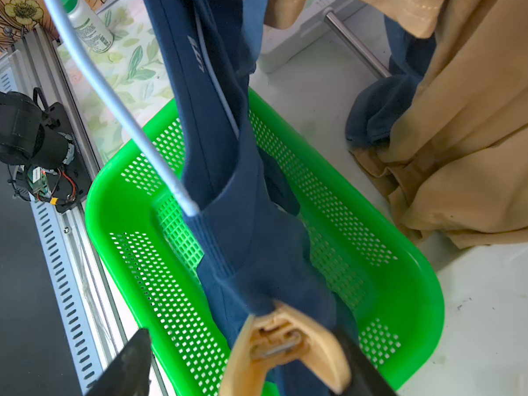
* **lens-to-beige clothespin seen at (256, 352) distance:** 9.9 cm
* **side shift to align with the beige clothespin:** 0.5 cm right
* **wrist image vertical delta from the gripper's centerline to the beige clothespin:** 0.7 cm down
